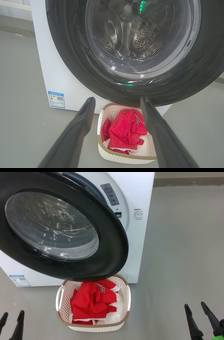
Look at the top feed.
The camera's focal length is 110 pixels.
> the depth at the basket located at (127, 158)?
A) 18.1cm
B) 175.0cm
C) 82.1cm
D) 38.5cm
D)
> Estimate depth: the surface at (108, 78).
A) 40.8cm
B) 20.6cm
A)
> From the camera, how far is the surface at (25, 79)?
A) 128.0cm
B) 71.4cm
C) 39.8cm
B)
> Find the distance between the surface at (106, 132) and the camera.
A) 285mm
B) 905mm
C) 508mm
C)
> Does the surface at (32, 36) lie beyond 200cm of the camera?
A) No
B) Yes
A)
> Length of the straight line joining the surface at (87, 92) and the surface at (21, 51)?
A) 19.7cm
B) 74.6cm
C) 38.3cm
B)
